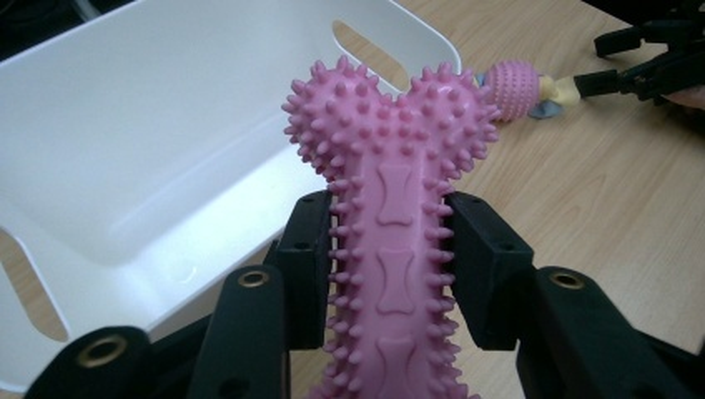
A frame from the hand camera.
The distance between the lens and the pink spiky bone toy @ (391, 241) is 8.5 centimeters.
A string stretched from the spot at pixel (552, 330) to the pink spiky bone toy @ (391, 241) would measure 3.7 centimeters.
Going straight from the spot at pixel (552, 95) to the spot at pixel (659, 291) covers 19.3 centimeters.
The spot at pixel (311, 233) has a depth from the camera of 8.1 centimeters.
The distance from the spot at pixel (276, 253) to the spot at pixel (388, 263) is 2.5 centimeters.
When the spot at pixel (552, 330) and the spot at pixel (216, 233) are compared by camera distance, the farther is the spot at pixel (216, 233).
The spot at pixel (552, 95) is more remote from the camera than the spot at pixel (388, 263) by 26.3 centimeters.
